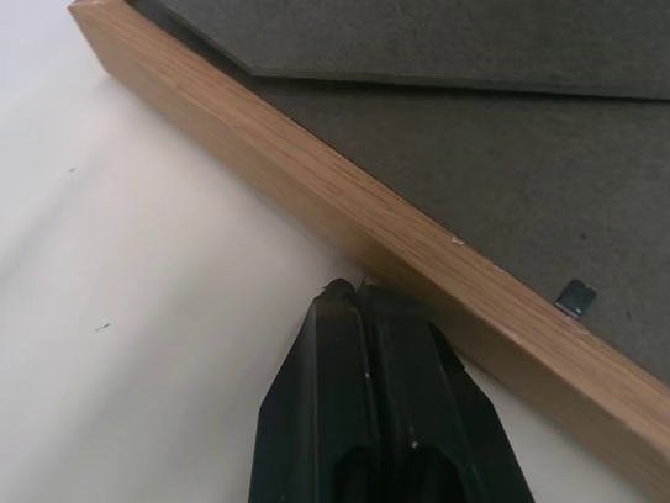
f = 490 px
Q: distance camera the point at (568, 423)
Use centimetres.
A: ~9cm
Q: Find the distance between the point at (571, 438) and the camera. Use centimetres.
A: ~10cm
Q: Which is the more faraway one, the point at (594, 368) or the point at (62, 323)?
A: the point at (62, 323)
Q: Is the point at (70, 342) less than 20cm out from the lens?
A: yes
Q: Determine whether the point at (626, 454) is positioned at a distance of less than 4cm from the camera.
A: no
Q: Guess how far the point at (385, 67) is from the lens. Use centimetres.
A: ~10cm
